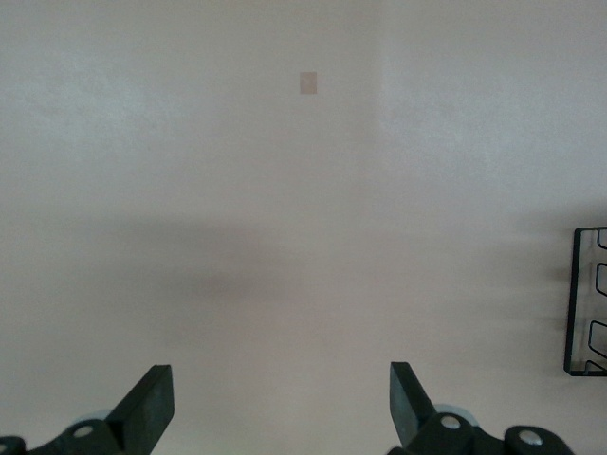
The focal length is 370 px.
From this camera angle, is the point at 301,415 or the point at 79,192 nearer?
the point at 79,192

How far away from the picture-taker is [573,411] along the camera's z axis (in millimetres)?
570

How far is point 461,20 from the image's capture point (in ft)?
1.611

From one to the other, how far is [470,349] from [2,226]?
75.7 cm

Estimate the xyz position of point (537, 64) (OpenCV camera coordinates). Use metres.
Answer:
(0.314, -0.227, 0.495)

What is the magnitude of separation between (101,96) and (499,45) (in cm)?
56.6

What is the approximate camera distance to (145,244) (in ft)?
1.858

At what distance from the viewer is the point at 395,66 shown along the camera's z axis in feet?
1.657

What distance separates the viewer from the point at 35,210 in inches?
22.35

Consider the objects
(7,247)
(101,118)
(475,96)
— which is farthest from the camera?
(7,247)

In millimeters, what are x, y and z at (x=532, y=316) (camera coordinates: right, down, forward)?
(341, 127, 550)

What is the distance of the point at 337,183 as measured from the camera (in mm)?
535

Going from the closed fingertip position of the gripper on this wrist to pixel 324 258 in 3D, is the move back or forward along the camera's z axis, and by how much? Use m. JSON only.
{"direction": "forward", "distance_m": 0.390}

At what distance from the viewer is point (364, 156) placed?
527mm

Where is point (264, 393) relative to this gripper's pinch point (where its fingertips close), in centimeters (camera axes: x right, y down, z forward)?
(-5.8, 20.1, 43.0)

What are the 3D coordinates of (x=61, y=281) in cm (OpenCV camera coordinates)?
(-39.3, 7.9, 58.4)

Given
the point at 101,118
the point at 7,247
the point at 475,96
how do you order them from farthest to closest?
1. the point at 7,247
2. the point at 101,118
3. the point at 475,96

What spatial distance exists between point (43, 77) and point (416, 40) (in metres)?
0.539

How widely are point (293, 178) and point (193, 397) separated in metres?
0.395

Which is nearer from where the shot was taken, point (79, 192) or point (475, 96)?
point (475, 96)

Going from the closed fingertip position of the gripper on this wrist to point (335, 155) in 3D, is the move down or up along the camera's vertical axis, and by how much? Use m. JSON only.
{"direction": "up", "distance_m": 0.171}

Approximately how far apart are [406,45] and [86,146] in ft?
1.593

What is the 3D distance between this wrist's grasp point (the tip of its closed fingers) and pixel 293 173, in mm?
400

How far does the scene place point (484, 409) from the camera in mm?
577

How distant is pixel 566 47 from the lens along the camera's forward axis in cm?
48.9

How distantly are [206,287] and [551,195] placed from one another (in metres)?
0.527
